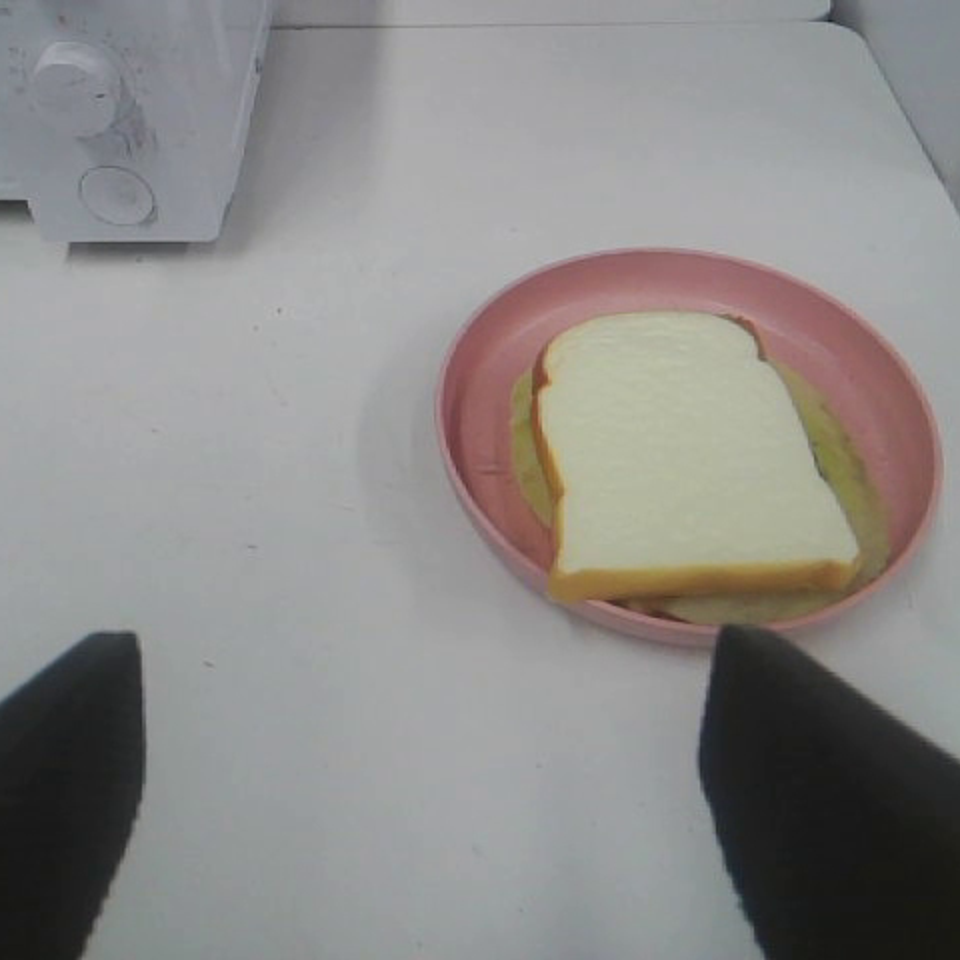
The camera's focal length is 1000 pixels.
<question>Would lining up on the knob at (79, 89) mean heading right? Write 1 for yes and 0 for no.</question>
<answer>0</answer>
<question>Give the vertical distance between the gripper's pointing direction and the round button at (115, 195) in the hand-mounted camera view. Tell me briefly.</question>
<answer>The round button at (115, 195) is 1.0 cm up.</answer>
<question>side-to-side offset of the round button at (115, 195) from fingertips
Tell me briefly.</question>
<answer>Close to 14.4 cm left.</answer>
